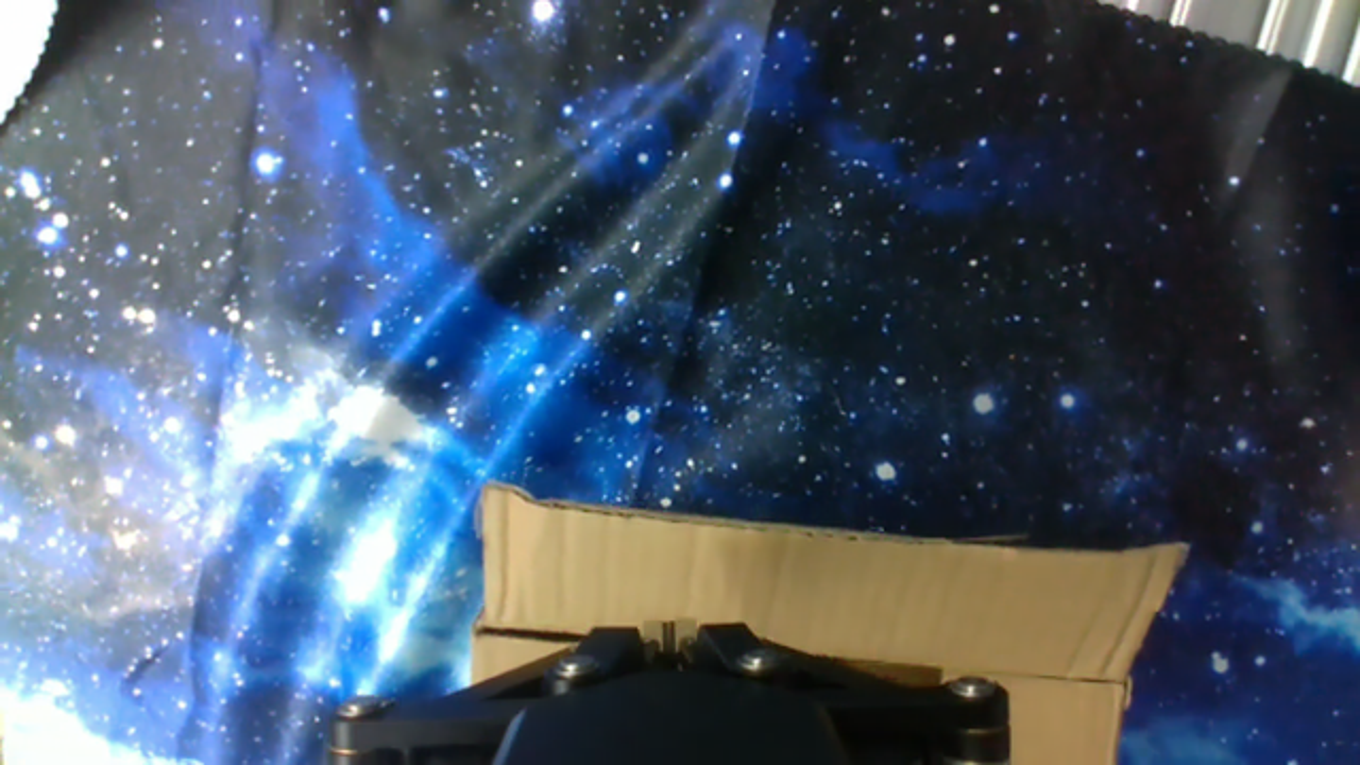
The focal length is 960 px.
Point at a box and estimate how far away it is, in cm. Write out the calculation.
Pixel: (1012, 615)
Edges: (486, 600), (1134, 657)
Span in the image = sqrt((1134 - 486)^2 + (657 - 600)^2) = 651 px
Physical span: about 20.2 cm
Depth = focal length * physical span / span in the image = 960 * 20.2 / 651 = 29.8 cm
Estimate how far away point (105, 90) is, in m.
0.417
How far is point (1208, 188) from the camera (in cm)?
41.5
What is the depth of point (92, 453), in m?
0.444
